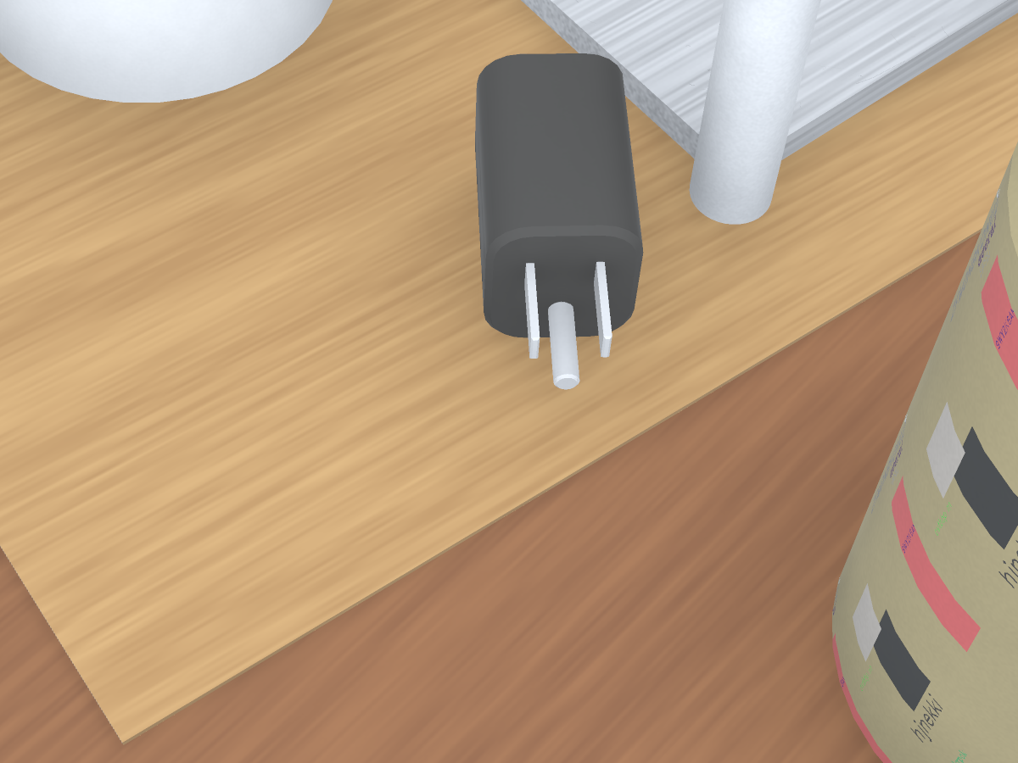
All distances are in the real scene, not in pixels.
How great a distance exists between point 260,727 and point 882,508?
0.109 meters

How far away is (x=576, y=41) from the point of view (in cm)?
38.1

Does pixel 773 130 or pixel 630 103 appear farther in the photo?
pixel 630 103

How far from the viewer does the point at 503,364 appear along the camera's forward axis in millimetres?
336

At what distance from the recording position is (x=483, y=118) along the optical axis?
33.3 cm

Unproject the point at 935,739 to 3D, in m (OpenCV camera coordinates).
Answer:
(0.065, 0.055, 0.270)

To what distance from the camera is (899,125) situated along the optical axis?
1.228 feet

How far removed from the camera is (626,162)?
325 millimetres

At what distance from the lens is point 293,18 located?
1.223 ft

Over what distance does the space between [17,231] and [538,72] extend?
0.108 meters

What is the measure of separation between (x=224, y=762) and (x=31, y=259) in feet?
0.369

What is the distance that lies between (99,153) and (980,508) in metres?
0.206

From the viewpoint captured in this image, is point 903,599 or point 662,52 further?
point 662,52

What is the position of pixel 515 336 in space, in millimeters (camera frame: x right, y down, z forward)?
(1, -9, 338)

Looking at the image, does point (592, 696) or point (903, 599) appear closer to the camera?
point (903, 599)

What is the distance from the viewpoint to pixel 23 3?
0.354 meters

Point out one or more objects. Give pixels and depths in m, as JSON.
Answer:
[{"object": "plug", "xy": [556, 203], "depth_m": 0.316}]

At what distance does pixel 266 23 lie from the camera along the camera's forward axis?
1.202 feet
